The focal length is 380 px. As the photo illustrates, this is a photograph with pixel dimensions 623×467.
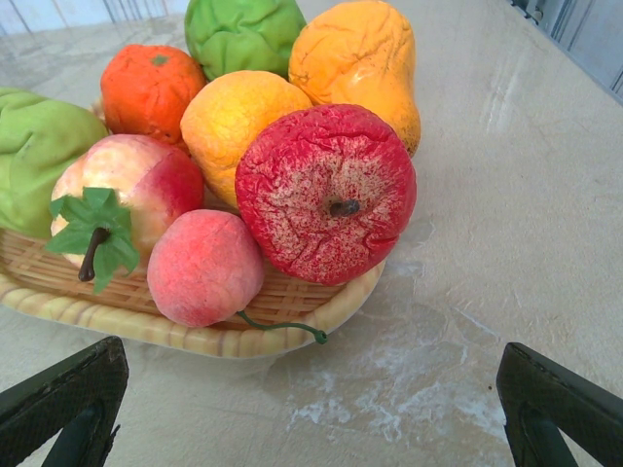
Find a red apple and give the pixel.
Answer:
(326, 196)

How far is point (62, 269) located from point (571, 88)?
32.9 centimetres

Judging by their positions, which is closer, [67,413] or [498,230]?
[67,413]

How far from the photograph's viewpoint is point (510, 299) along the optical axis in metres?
0.17

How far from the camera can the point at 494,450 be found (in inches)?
5.25

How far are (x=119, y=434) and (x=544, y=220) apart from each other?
8.49 inches

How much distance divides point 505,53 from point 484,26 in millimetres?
46

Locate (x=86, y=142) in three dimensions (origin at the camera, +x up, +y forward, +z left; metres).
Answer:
(0.038, 0.164, 0.096)

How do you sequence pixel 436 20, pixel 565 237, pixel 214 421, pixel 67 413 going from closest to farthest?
pixel 67 413 < pixel 214 421 < pixel 565 237 < pixel 436 20

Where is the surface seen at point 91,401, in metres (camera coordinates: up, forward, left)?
(-0.036, 0.080, 0.046)

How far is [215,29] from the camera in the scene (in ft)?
0.64

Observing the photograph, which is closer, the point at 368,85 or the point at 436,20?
the point at 368,85

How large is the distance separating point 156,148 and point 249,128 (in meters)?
0.04

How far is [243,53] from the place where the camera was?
194 mm

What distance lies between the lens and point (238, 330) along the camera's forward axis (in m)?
0.14

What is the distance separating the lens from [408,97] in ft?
0.57

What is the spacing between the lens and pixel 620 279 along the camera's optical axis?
0.17 m

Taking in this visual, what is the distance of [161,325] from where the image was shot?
0.473ft

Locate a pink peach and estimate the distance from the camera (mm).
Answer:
[204,269], 127 mm
